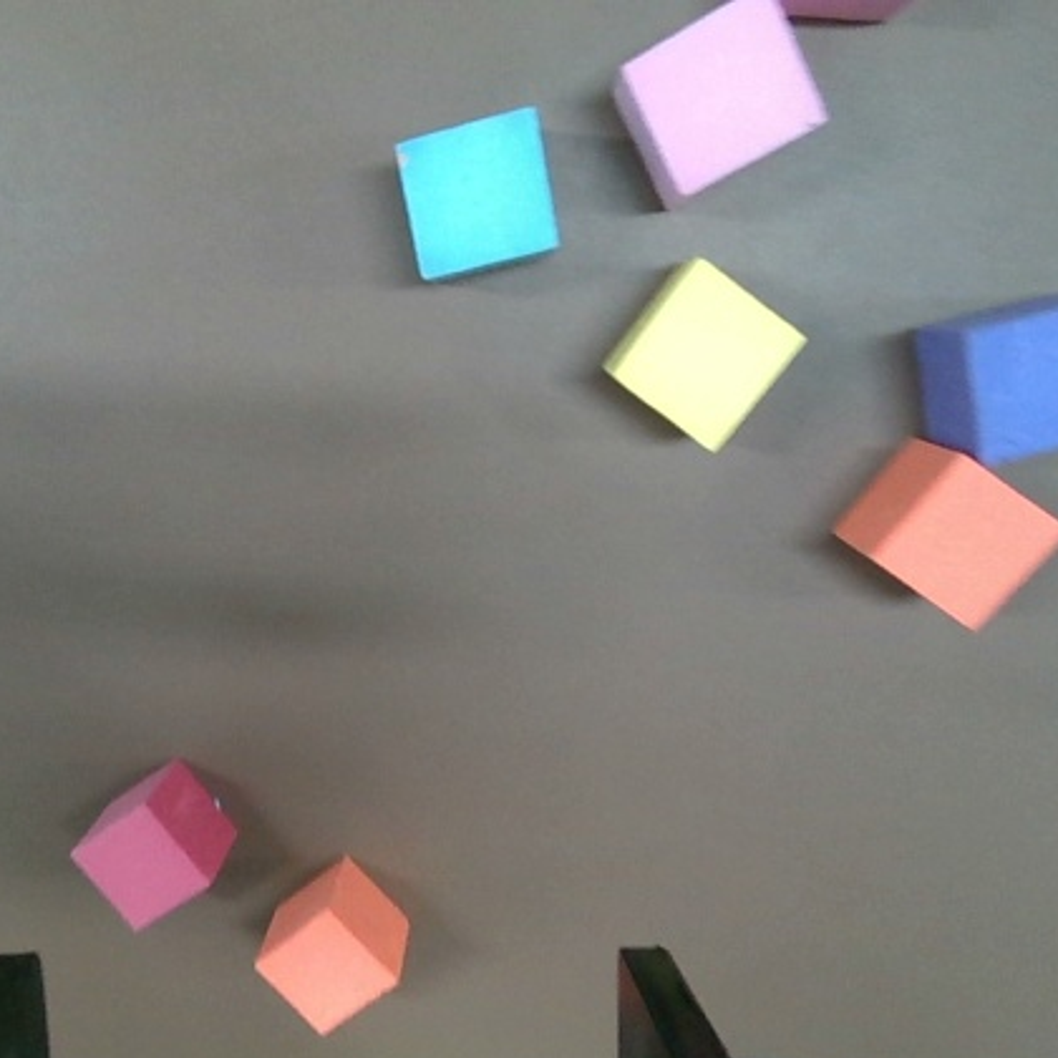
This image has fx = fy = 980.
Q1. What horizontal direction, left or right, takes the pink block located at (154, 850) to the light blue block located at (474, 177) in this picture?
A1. right

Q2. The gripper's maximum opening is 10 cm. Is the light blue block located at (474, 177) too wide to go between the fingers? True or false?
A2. false

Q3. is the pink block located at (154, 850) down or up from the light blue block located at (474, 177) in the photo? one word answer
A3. down

